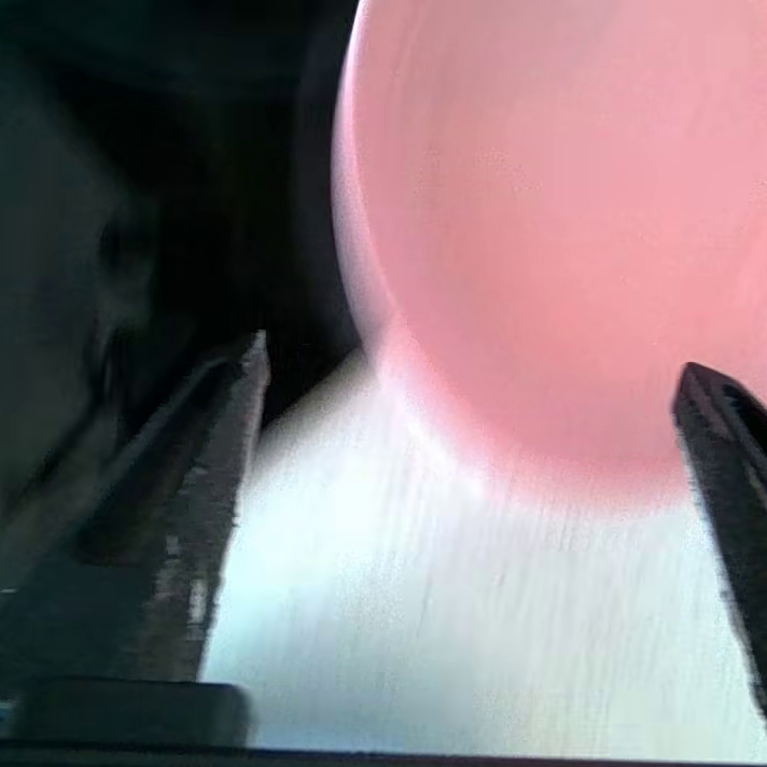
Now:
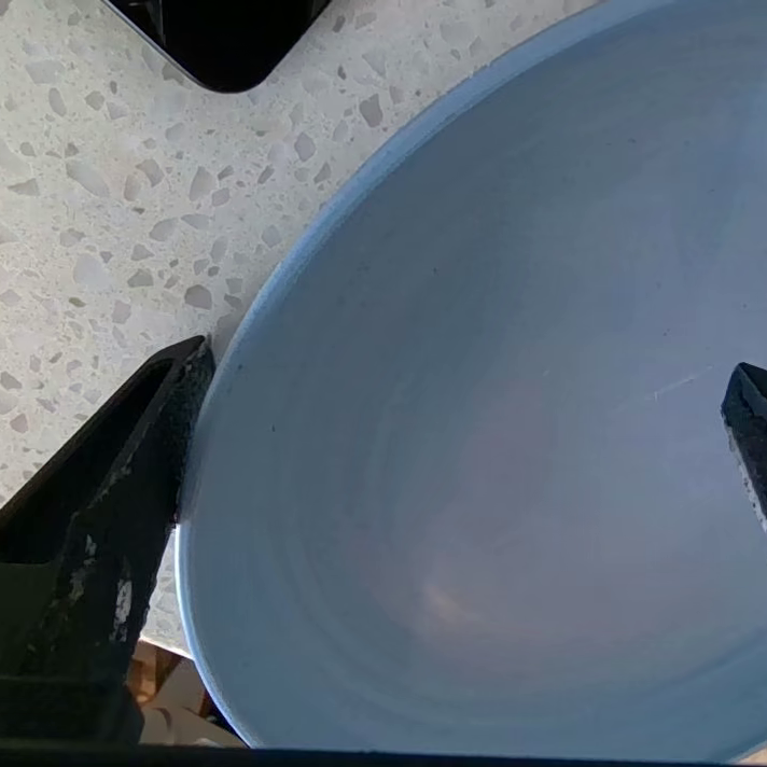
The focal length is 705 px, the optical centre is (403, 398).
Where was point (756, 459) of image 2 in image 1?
on the gripper
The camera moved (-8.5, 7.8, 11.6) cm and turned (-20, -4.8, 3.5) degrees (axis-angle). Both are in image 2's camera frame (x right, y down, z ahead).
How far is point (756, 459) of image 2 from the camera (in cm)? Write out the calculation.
Match in image 1: it moves with the camera, so can't triangulate
Depth ≈ 11.1 cm
